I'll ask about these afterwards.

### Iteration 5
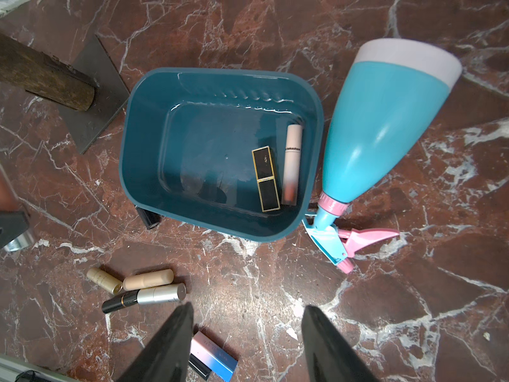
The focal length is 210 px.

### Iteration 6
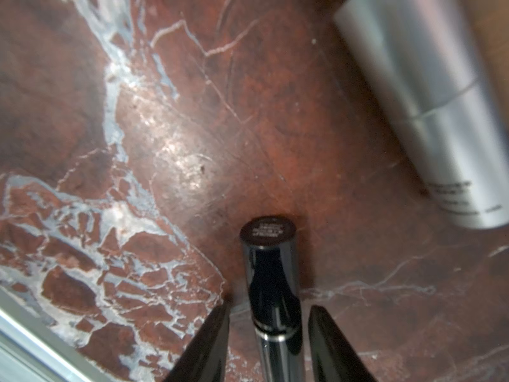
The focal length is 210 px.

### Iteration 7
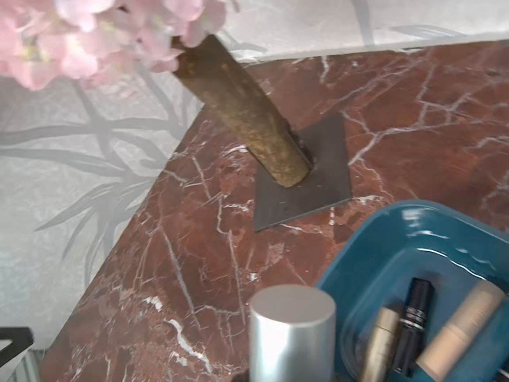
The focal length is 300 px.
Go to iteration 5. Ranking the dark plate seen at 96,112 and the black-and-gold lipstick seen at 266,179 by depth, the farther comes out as the dark plate.
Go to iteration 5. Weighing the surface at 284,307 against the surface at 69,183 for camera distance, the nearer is the surface at 284,307.
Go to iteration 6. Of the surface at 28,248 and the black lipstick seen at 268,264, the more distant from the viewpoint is the surface at 28,248.
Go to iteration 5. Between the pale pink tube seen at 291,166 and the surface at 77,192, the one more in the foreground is the pale pink tube seen at 291,166.
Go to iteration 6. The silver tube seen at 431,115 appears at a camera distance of 2.1 inches.
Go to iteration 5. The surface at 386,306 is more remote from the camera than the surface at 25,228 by 3.1 inches.
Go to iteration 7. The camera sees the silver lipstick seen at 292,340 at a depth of 2.7 inches.
